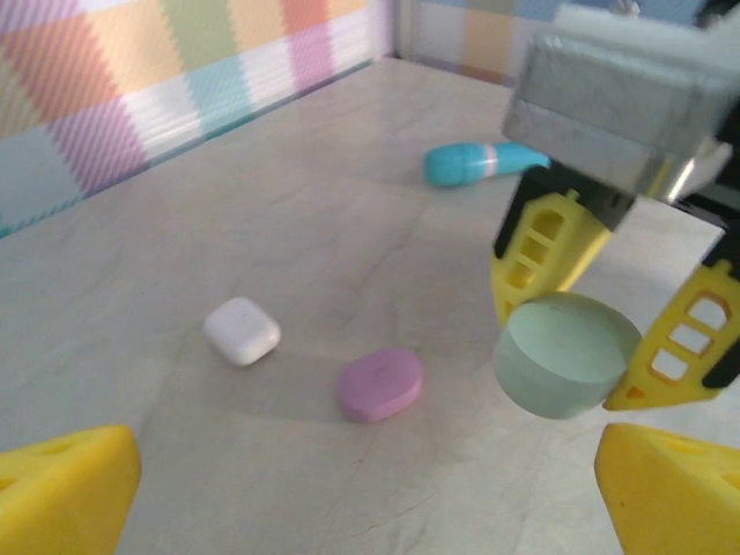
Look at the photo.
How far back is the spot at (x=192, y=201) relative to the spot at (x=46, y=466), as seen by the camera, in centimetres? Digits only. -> 43.8
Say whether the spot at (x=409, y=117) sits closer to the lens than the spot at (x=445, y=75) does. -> yes
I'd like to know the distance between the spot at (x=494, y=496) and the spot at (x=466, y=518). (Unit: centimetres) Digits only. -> 2.2
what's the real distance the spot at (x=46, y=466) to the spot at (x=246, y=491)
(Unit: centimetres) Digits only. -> 23.1
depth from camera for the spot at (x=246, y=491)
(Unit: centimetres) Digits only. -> 27.8
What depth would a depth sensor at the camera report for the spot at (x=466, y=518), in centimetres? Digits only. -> 26.1
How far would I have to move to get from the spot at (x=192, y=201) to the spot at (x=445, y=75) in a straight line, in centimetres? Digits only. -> 46.3
